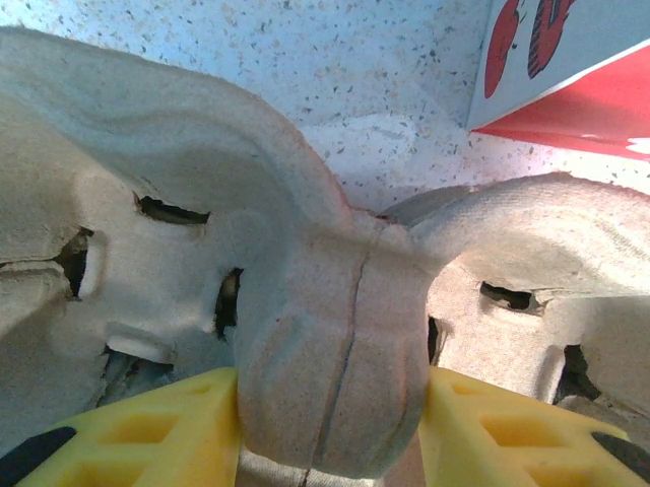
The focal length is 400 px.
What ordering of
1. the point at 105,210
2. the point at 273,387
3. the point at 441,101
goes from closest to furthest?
the point at 273,387
the point at 105,210
the point at 441,101

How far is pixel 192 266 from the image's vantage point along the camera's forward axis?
114mm

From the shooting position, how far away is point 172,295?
11.6 centimetres

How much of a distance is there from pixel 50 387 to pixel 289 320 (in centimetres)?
7.7

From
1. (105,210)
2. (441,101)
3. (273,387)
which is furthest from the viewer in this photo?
(441,101)

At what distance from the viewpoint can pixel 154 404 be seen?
0.072 metres

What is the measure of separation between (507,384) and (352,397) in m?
0.070

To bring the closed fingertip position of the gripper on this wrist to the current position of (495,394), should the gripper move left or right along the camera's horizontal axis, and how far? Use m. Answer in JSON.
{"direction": "right", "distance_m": 0.031}

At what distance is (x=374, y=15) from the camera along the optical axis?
0.178 meters

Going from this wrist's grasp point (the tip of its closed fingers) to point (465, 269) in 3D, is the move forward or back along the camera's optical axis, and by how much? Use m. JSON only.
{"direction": "forward", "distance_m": 0.021}

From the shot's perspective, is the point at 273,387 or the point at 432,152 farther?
the point at 432,152

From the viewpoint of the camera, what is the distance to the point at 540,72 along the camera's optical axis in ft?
0.375

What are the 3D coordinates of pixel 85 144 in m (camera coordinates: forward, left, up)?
(0.085, 0.052, 0.021)

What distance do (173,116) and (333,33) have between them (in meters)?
0.129

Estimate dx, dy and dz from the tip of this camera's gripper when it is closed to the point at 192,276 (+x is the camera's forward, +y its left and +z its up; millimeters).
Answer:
(22, 40, 24)

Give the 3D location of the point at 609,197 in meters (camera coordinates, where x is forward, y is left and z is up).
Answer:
(0.081, -0.059, 0.009)

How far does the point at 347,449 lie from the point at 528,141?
6.15 inches

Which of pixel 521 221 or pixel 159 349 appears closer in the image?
pixel 521 221

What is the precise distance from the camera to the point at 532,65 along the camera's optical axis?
12.1 centimetres

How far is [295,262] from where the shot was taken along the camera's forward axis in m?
0.081

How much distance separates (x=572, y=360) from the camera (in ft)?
0.412

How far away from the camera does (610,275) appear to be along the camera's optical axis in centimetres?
9.3

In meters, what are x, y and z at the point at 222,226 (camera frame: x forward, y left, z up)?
(0.109, 0.028, 0.004)

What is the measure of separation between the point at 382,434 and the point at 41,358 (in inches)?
3.70

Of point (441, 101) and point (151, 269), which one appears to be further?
point (441, 101)

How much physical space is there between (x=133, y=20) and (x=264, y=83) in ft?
0.230

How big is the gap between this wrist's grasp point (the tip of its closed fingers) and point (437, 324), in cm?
4.3
